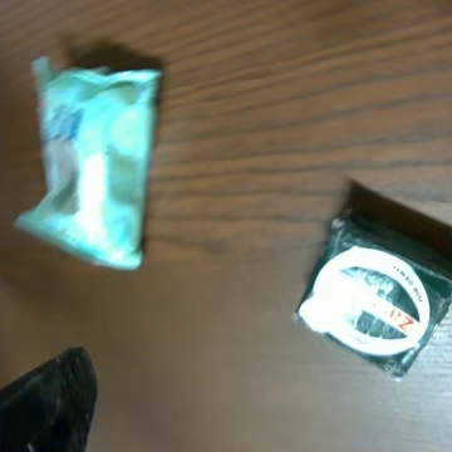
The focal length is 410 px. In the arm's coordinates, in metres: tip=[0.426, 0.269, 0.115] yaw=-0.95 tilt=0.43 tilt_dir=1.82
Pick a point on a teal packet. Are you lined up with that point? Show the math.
Teal packet: pixel (97, 104)
Spot straight below the gripper: (376, 245)
Error right in the image ≈ -0.145 m
Error up in the image ≈ 0.062 m
Image right, in the arm's axes = (cos(yaw), sin(yaw)) = (cos(-0.95), sin(-0.95)) = (0.582, -0.813)
Image up, in the arm's axes = (-sin(yaw), cos(yaw)) = (0.813, 0.582)
Move = error right × image right + error up × image up = -0.145 × (0.582, -0.813) + 0.062 × (0.813, 0.582) = (-0.034, 0.154) m
Target = tip + move = (0.426, 0.269) + (-0.034, 0.154) = (0.392, 0.423) m
Length of the move = √((-0.034)² + 0.154²) = 0.158 m
Lined up (within 0.02 m)? 0.158 ≥ 0.02, so no
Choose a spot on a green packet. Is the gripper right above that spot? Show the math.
Green packet: pixel (384, 286)
Spot straight below the gripper: (376, 245)
Error right in the image ≈ 0.005 m
Error up in the image ≈ -0.018 m
Image right, in the arm's axes = (cos(yaw), sin(yaw)) = (cos(-0.95), sin(-0.95)) = (0.582, -0.813)
Image up, in the arm's axes = (-sin(yaw), cos(yaw)) = (0.813, 0.582)
Move = error right × image right + error up × image up = 0.005 × (0.582, -0.813) + (-0.018) × (0.813, 0.582) = (-0.012, -0.015) m
Target = tip + move = (0.426, 0.269) + (-0.012, -0.015) = (0.414, 0.254) m
Length of the move = √((-0.012)² + (-0.015)²) = 0.019 m
Lined up (within 0.02 m)? 0.019 < 0.02, so yes
